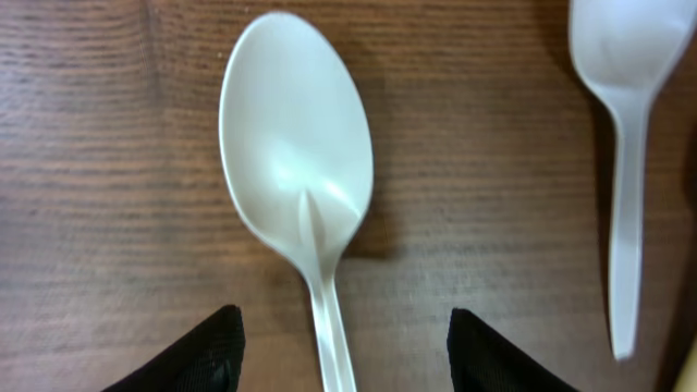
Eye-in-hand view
Along its own axes, the gripper should go toward the white spoon @ (296, 150) by zero inches to the left and two inches up.
